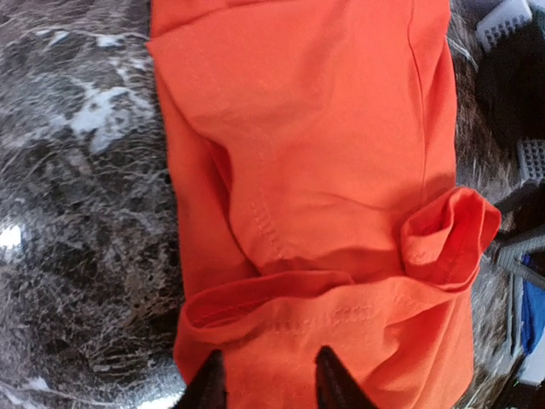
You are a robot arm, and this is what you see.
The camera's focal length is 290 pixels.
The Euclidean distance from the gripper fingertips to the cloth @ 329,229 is 2.4 in.
